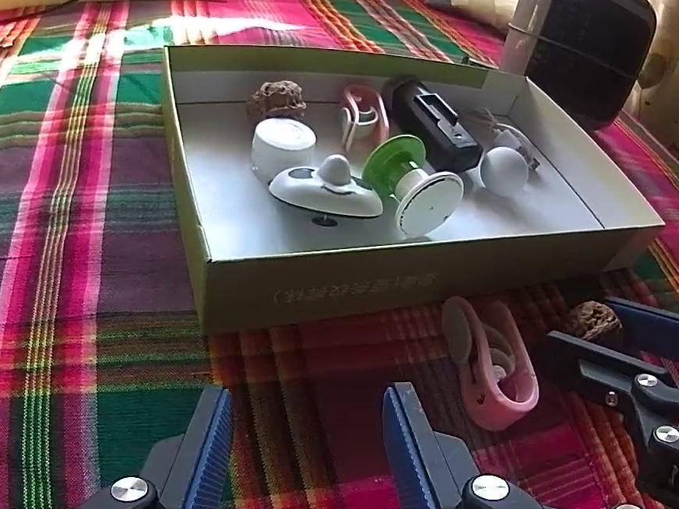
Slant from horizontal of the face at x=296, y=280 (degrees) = 90
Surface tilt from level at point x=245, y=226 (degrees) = 2
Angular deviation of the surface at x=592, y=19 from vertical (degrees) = 4
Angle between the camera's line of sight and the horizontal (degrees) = 44
